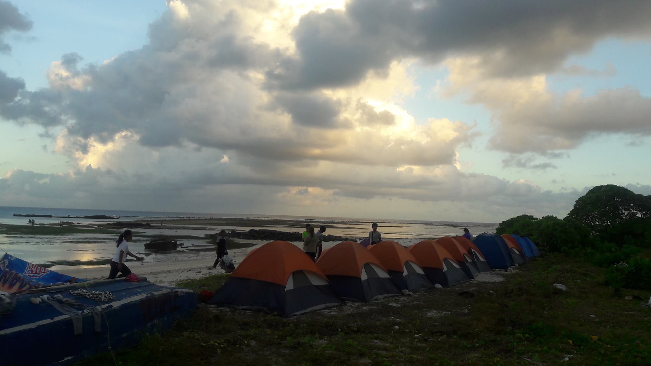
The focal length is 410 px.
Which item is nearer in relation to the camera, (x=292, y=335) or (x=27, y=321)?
(x=27, y=321)

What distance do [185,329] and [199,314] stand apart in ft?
2.33

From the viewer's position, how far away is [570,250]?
24559 mm

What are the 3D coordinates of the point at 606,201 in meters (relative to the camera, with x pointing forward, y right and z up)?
(28.76, 19.90, -1.33)

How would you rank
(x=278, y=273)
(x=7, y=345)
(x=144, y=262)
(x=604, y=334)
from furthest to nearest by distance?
(x=144, y=262)
(x=278, y=273)
(x=604, y=334)
(x=7, y=345)

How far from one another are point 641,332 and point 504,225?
27418 millimetres

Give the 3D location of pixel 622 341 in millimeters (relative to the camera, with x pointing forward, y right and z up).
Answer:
(7292, 5365, -2858)

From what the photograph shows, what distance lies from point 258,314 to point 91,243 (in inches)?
1134

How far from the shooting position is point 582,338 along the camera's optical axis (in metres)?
7.28

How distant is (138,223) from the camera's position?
66107mm

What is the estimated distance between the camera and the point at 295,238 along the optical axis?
44826 millimetres

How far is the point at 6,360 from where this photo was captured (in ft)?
16.0

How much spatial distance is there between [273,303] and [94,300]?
13.4 ft

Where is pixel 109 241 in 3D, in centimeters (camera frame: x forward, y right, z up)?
(3548, -1860, -507)

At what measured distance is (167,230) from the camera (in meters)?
55.1

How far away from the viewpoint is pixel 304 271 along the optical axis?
1030cm

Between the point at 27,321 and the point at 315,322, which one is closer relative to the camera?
the point at 27,321

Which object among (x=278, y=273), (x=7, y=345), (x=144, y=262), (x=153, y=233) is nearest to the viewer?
(x=7, y=345)

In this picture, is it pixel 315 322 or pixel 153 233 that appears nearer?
pixel 315 322

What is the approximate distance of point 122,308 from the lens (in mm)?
6530

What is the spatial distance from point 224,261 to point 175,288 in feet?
24.5

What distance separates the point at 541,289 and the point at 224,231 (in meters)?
11.3

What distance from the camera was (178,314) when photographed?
7996 mm
